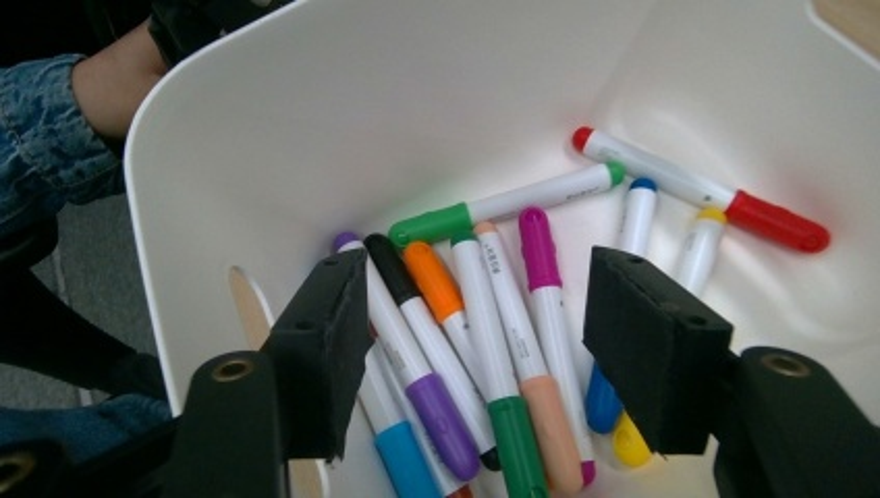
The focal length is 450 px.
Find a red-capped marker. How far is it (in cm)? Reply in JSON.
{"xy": [764, 218], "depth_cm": 22.1}
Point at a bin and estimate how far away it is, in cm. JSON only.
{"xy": [364, 113], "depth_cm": 18.6}
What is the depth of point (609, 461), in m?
0.202
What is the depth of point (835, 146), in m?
0.197
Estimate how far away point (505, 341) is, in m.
0.215
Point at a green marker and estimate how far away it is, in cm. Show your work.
Pixel: (432, 227)
Edges: (391, 238), (623, 172)
Size in the image = sqrt((623 - 391)**2 + (238 - 172)**2) = 241 px
Real size ~ 13.0 cm
Depth = focal length * real size / size in the image = 450 * 13.0 / 241 = 24.3 cm
